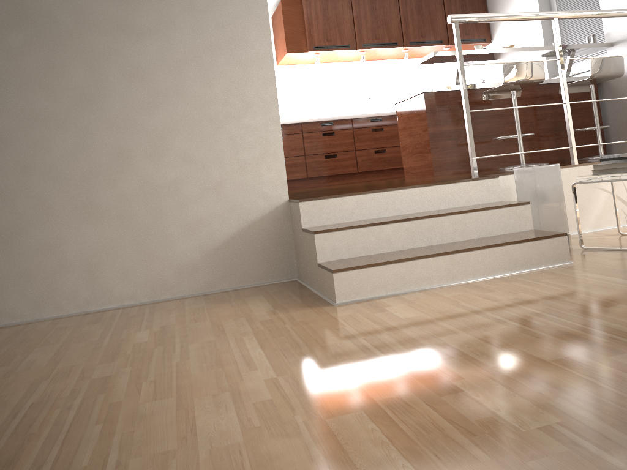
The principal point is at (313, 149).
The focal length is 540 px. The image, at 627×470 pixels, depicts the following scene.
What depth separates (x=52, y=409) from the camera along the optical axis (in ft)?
4.83

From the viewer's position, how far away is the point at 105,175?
2818 millimetres

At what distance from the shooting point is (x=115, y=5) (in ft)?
9.52

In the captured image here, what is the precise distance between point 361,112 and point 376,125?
0.46 metres

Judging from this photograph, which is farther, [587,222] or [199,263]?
[587,222]

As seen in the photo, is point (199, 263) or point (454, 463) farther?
point (199, 263)

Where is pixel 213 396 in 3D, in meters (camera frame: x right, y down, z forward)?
(-0.27, 0.66, 1.43)

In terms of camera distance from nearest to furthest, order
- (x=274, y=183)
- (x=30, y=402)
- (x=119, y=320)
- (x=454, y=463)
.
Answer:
(x=454, y=463), (x=30, y=402), (x=119, y=320), (x=274, y=183)

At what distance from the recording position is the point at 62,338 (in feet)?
7.41

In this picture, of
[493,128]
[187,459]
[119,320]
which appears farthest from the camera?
[493,128]

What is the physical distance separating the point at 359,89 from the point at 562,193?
392 centimetres

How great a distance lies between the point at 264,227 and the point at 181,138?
2.22ft

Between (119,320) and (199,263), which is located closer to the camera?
(119,320)

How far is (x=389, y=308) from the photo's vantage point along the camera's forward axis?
2155 mm

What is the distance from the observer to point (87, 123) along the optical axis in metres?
2.82

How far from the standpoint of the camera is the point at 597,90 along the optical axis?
5.30m

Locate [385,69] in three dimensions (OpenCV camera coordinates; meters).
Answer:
(0.96, -1.07, 7.19)

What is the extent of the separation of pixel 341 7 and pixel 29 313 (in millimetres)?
4846

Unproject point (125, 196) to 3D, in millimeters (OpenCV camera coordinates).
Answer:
(-992, 248, 2835)

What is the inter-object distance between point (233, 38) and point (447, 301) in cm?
183

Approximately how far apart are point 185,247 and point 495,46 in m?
5.31

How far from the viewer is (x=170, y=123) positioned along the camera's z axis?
292 centimetres

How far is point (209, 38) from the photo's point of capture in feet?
9.89
